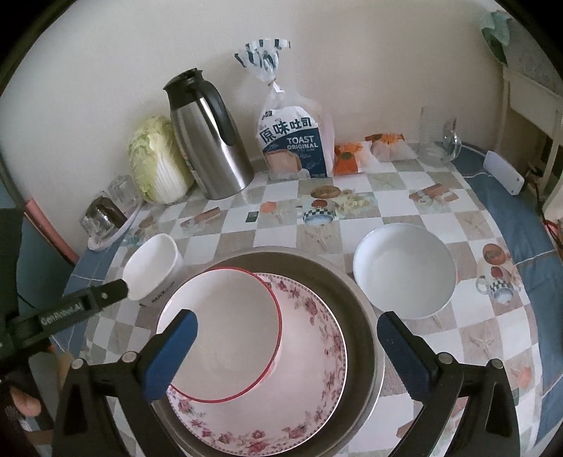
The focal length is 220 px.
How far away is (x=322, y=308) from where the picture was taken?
0.184m

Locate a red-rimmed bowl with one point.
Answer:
(225,333)

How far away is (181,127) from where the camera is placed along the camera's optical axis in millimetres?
327

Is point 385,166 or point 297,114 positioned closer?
point 297,114

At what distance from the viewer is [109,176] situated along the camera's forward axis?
56.3 cm

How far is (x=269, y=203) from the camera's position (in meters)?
0.383

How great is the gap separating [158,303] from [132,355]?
23.8cm

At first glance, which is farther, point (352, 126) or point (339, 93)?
point (352, 126)

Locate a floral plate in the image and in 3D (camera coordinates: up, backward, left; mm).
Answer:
[316, 379], at (-116, -164, -28)

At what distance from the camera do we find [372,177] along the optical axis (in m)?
0.368

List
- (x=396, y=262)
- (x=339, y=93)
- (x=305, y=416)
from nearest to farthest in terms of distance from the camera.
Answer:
(x=305, y=416), (x=396, y=262), (x=339, y=93)

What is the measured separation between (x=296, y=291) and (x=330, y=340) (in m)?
0.058

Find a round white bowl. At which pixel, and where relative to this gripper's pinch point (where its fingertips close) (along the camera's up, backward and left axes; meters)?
(404, 270), offset (0.010, -0.089, -0.134)

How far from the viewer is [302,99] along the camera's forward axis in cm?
31.1

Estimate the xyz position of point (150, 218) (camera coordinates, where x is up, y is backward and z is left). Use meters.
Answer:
(0.073, -0.465, 0.339)

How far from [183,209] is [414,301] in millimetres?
475

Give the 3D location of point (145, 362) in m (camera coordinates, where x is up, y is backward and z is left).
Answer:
(-0.043, -0.060, 0.052)

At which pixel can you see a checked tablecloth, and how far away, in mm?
(415,183), 334 mm

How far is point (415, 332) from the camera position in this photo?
0.194 metres

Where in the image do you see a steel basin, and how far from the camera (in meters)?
[362, 309], 0.172 meters

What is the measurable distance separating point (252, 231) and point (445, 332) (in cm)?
31.4

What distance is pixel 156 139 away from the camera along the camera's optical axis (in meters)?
0.344
